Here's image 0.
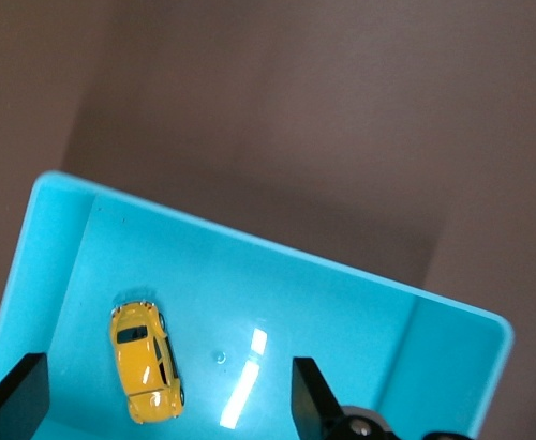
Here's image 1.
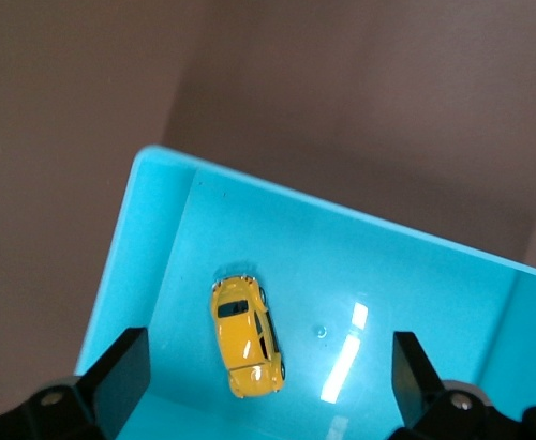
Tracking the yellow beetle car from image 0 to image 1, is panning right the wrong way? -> no
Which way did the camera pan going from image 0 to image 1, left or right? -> left
